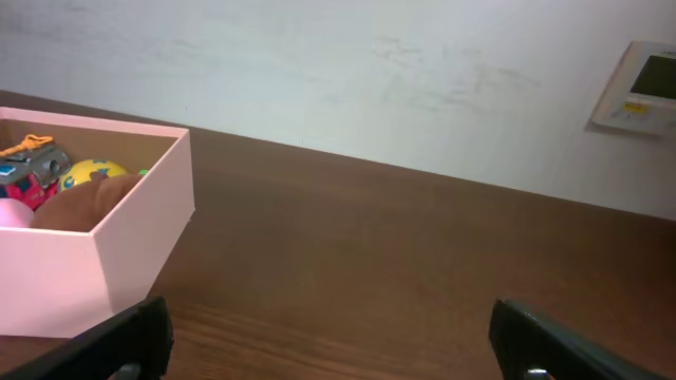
### Tell me the along-axis distance from the gripper's tips to the brown plush toy. Measure in centimetres.
approximately 17.0 centimetres

### how far sideways is the brown plush toy from the tool tip
Measure in centimetres.
left by 20.8 centimetres

### Side offset from my fingertips to the yellow ball? Measure in centimetres.
left by 24.1 centimetres

